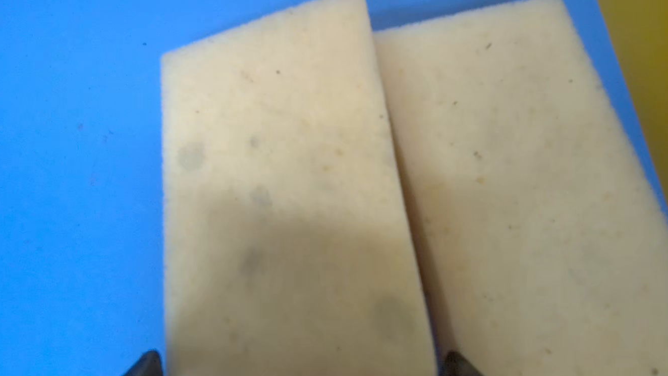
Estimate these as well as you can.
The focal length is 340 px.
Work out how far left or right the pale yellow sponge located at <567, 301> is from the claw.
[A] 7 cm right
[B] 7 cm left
A

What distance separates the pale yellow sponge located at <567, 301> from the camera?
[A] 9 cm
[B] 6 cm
A

